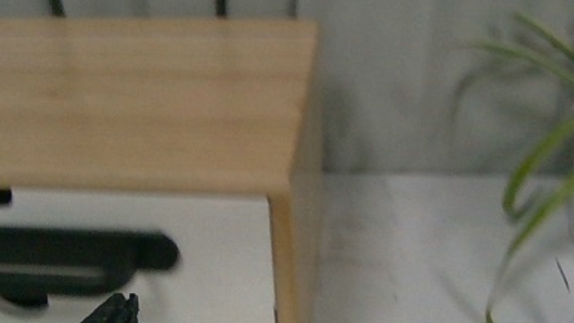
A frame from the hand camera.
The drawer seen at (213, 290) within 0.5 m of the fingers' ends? Yes.
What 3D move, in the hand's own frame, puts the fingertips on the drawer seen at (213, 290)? Left: 0.060 m, down: 0.166 m, forward: 0.184 m.
